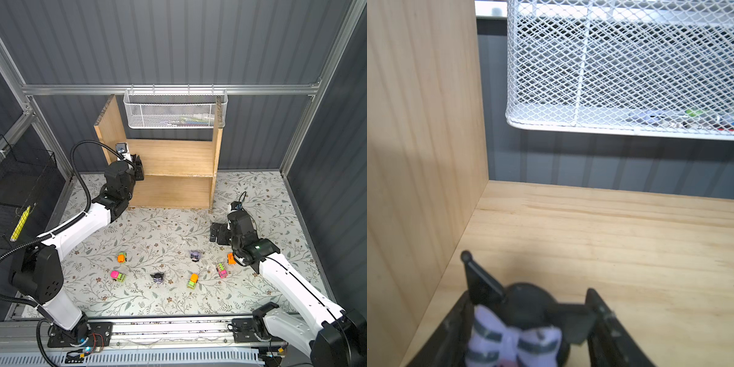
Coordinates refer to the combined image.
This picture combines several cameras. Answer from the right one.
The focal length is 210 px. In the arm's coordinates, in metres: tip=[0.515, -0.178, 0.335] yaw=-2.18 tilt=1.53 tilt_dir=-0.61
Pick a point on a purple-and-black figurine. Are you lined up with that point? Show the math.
Purple-and-black figurine: at (514, 337)
Spot straight below the gripper: (527, 303)
Gap right in the image ≈ -0.004 m
Gap up in the image ≈ -0.022 m
Image right, in the arm's axes = (cos(yaw), sin(yaw)) = (cos(-2.18), sin(-2.18)) = (-0.572, -0.820)
Image up, in the arm's axes = (-sin(yaw), cos(yaw)) = (0.820, -0.572)
Move = gap right * image right + gap up * image up = -0.004 * (-0.572, -0.820) + (-0.022) * (0.820, -0.572) = (-0.016, 0.016) m
Target = tip + move = (0.515, -0.178) + (-0.016, 0.016) = (0.499, -0.162) m
Distance to move = sqrt((-0.016)^2 + 0.016^2) = 0.023 m
Lined up (within 0.02 m)? 0.023 >= 0.02, so no
